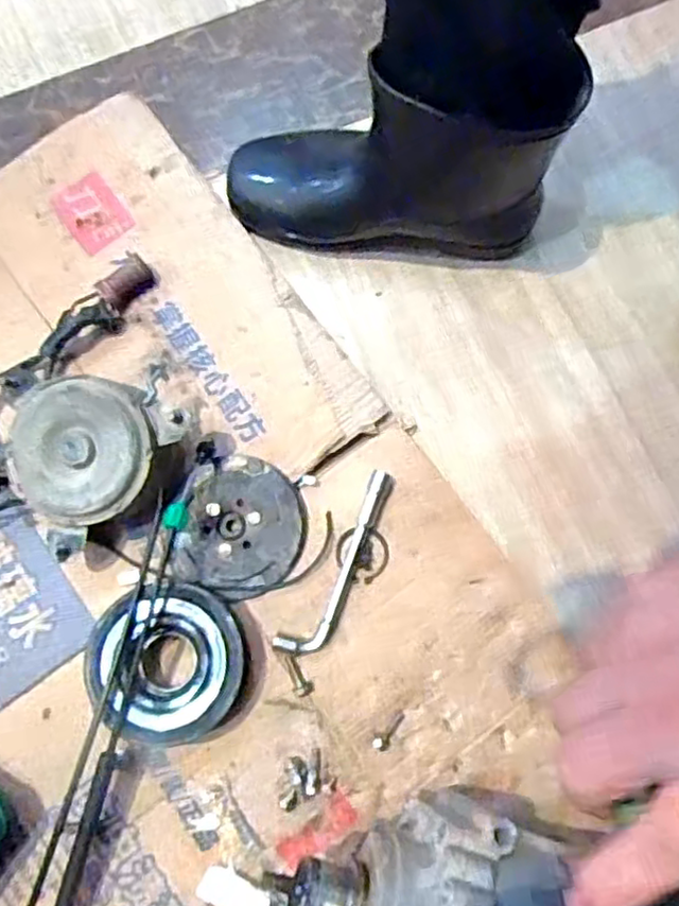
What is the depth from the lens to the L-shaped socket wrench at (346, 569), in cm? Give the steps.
Opposite edges: (392, 478), (286, 655)
Real size across the view ≈ 14.6 cm
Size in the image = sqrt((392 - 286)^2 + (655 - 478)^2) = 206 px
Focal length ≈ 710 px
Depth = focal length * real size / size in the image = 710 * 14.6 / 206 = 50.3 cm
